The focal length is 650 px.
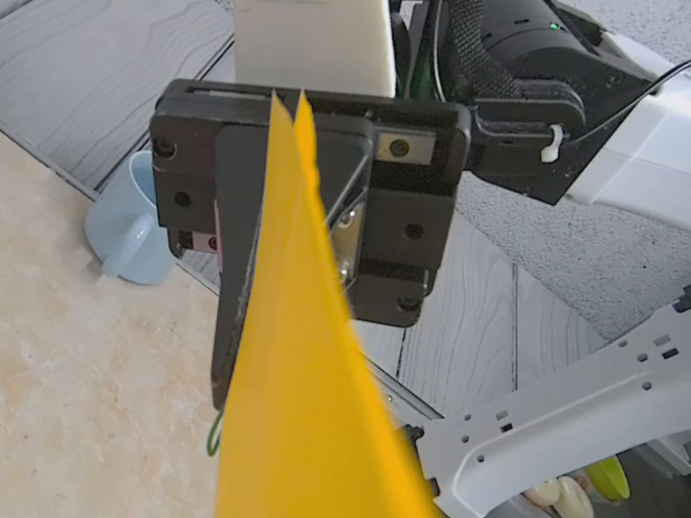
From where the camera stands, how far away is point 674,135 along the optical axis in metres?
0.34

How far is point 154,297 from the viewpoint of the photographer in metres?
0.64

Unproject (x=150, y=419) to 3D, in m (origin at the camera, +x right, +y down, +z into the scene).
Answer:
(-0.168, 0.132, 0.530)

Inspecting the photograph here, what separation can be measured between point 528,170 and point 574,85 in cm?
3.5

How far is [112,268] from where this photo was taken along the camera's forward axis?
59.8 cm

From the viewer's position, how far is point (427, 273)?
0.24 metres

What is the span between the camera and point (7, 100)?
2.192ft

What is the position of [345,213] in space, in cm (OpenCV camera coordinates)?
(-0.2, -1.1, 19.4)

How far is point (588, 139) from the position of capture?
32.1 centimetres

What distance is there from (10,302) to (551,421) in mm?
418

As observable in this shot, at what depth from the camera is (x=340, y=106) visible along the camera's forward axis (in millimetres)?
214

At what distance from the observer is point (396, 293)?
0.23 metres

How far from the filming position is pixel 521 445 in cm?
48.0

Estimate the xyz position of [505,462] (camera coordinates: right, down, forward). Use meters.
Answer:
(0.107, 0.138, 0.487)
